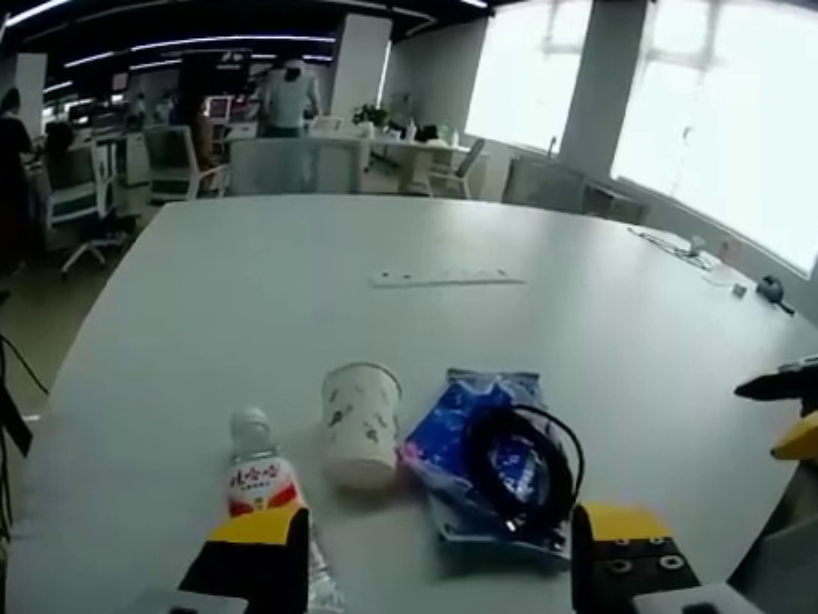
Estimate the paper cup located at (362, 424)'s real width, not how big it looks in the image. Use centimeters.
About 5.6 centimeters
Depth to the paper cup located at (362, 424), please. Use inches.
About 10.2 inches
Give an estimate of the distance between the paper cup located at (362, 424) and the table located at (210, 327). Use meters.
About 0.284 meters
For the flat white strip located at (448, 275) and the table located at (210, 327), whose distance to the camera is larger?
The flat white strip
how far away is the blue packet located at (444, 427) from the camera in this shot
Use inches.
About 12.9 inches
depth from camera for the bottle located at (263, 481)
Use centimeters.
About 20.4 centimeters
